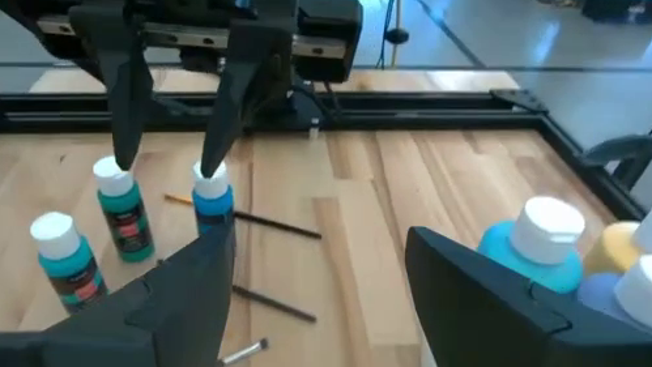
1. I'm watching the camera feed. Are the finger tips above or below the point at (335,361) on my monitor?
Above
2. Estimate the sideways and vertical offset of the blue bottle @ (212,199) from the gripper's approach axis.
Left 0.07 meters; down 0.07 meters
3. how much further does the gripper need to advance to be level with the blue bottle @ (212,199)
Around 0.22 meters
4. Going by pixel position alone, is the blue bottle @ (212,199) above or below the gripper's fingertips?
Above
